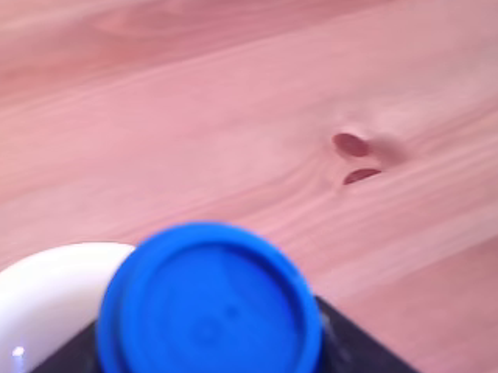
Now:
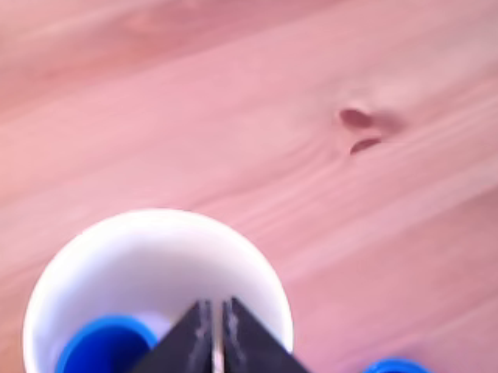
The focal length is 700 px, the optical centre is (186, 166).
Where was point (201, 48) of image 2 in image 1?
[182, 57]
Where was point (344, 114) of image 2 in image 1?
[338, 139]
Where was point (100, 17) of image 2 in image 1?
[71, 16]
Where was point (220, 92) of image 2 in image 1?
[200, 106]
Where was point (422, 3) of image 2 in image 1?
[430, 22]
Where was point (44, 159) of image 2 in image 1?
out of view
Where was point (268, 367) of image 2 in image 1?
on the gripper
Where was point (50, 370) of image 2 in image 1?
out of view
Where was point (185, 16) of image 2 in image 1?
[167, 20]
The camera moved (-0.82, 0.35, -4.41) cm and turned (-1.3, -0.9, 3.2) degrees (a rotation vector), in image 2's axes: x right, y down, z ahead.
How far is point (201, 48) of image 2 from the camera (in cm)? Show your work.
In image 1: (182, 57)
Lens distortion: small
Without the rotation = (182, 57) rotated by (1.3, 0.9, -3.2) degrees = (186, 41)
Disparity in x = 186 − 201 = -15 px
Pixels from centre = 186 − 186 = 0 px
Depth = (focal length × move right − pixels from centre × move ahead) ÷ disparity = (700 × (-0.82) − 0 × (-4.41)) ÷ (-15) = (-574 − 0) ÷ (-15) = -574 ÷ (-15) = 38.3 cm
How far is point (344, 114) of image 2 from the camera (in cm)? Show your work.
In image 1: (338, 139)
Lens distortion: small
Without the rotation = (338, 139) rotated by (1.3, 0.9, -3.2) degrees = (348, 114)
Disparity in x = 348 − 344 = 4 px, too small to triangulate
Depth by eye ≈ 36.6 cm
